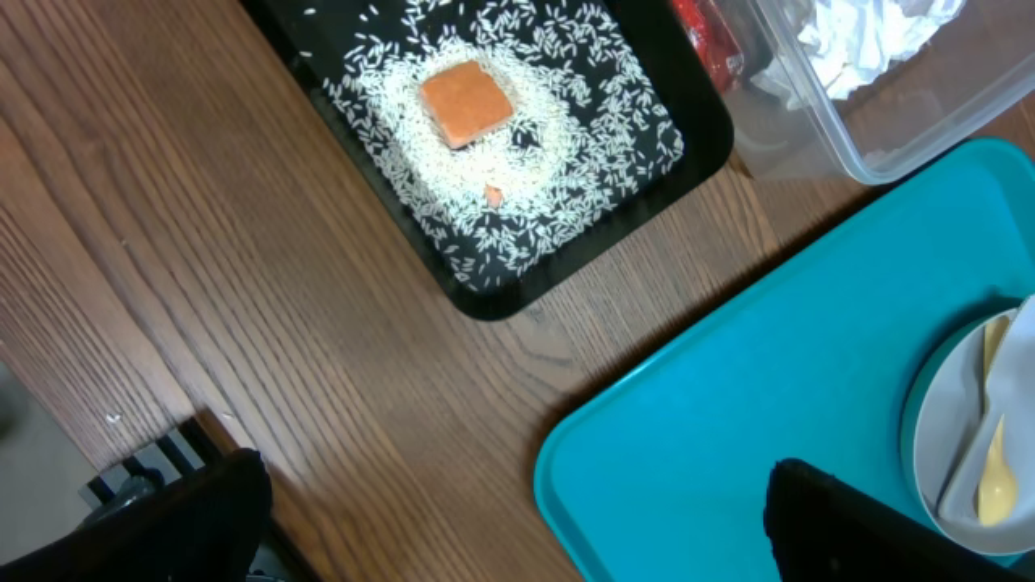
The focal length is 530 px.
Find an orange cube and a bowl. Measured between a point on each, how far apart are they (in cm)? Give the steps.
Orange cube: pixel (461, 94), depth ≈ 28.1 cm
Bowl: pixel (946, 395), depth ≈ 38.0 cm
Difference across the image ≈ 38.8 cm
Depth difference = 38.0 - 28.1 = 9.9 cm
Straight-line distance = sqrt(difference across the image^2 + depth difference^2) = sqrt(38.8^2 + 9.9^2) = 40.0 cm
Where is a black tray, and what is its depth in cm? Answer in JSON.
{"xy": [296, 31], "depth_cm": 28.4}
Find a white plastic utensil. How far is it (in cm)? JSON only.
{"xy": [1011, 377], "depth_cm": 38.9}
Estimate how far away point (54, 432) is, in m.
0.287
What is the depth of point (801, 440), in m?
0.369
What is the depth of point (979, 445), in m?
0.389
